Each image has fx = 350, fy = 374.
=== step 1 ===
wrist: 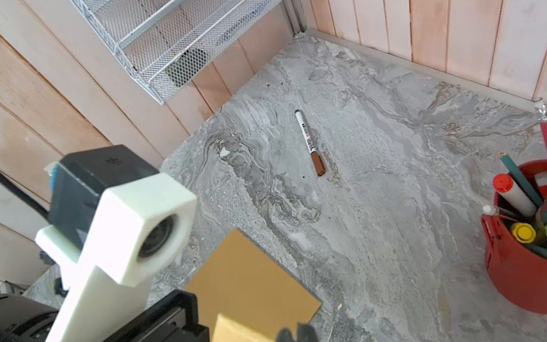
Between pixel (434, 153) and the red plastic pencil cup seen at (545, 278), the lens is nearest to the red plastic pencil cup seen at (545, 278).
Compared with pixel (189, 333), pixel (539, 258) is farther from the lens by four inches.
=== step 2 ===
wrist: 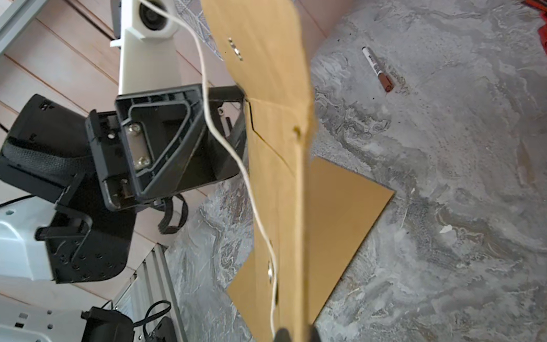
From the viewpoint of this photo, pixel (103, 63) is twenty-six inches away.
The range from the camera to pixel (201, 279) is twenty-five inches.
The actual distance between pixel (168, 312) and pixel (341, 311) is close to fourteen inches.
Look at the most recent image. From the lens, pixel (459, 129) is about sixteen inches away.
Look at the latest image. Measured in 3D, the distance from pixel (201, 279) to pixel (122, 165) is sixteen inches.
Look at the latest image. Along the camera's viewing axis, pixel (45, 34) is twenty-four inches out.
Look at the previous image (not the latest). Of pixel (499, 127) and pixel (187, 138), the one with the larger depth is pixel (187, 138).
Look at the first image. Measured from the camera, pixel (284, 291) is eighteen inches away.
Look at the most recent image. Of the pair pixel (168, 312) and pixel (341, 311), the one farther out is pixel (168, 312).
